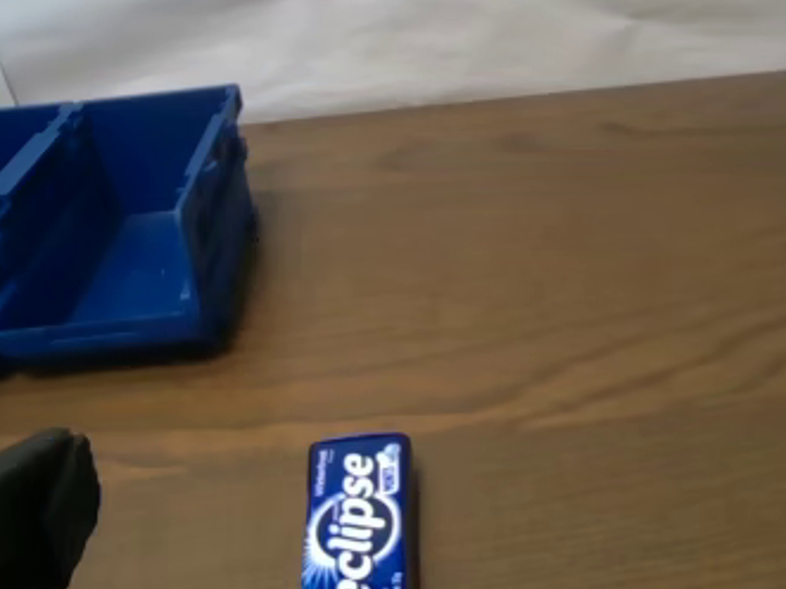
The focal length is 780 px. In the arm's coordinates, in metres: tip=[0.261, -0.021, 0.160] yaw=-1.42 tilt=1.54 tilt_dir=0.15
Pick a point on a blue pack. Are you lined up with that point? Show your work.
Blue pack: at (357, 554)
Spot straight below the gripper: below the picture
Error right in the picture ≈ -0.049 m
Error up in the picture ≈ 0.088 m
Picture right, in the arm's axes = (cos(yaw), sin(yaw)) = (cos(-1.42), sin(-1.42)) = (0.150, -0.989)
Picture up, in the arm's axes = (-sin(yaw), cos(yaw)) = (0.989, 0.150)
Move = error right × picture right + error up × picture up = -0.049 × (0.150, -0.989) + 0.088 × (0.989, 0.150) = (0.080, 0.062) m
Target = tip + move = (0.261, -0.021) + (0.080, 0.062) = (0.341, 0.041) m
Distance to move = √(0.080² + 0.062²) = 0.101 m
Lined up (within 0.02 m)? 0.101 ≥ 0.02, so no
